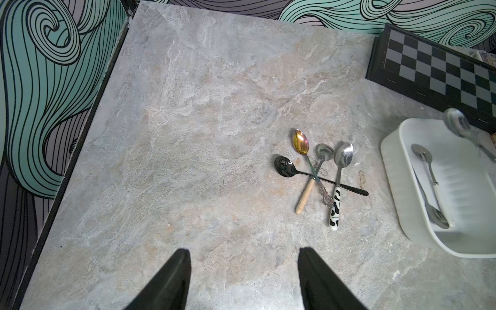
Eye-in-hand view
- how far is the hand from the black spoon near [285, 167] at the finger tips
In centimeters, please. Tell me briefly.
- It measures 27.4 cm.
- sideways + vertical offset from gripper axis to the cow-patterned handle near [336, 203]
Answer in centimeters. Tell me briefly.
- Move 17.9 cm right and 14.0 cm down.
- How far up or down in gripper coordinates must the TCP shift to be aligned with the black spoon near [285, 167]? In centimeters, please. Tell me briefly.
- It's 8.9 cm down in the gripper's frame.
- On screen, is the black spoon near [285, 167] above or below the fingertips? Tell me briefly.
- In the 2D image, the black spoon near [285, 167] is above the fingertips.
